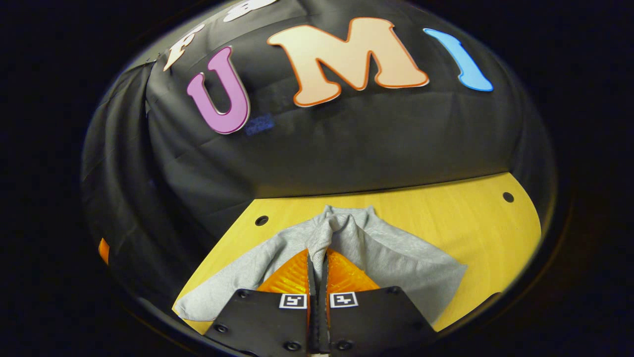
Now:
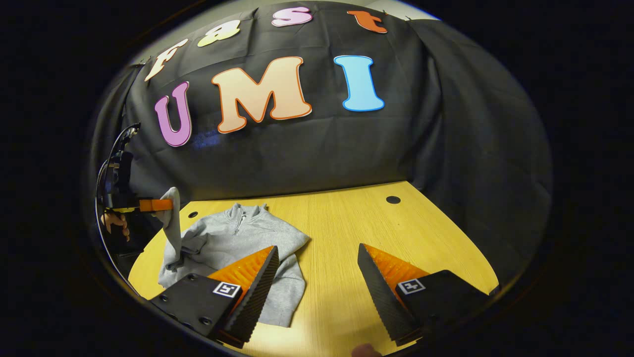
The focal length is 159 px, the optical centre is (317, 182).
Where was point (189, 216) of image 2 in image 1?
[256, 223]
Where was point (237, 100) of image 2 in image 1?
[318, 60]
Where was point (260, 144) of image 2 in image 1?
[361, 122]
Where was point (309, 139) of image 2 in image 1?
[430, 117]
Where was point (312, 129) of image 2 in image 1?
[431, 104]
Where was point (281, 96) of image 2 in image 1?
[385, 58]
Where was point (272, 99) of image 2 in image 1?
[374, 61]
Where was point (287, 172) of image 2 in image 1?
[400, 161]
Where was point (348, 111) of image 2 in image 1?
[466, 88]
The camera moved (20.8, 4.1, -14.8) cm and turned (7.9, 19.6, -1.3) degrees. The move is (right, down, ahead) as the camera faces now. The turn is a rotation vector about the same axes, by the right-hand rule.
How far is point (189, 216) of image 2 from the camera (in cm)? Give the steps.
In image 1: (256, 223)
Lens distortion: too large to triangulate
Estimated depth ≈ 52.6 cm
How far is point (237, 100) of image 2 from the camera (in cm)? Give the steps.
In image 1: (318, 60)
Lens distortion: too large to triangulate
Estimated depth ≈ 46.9 cm
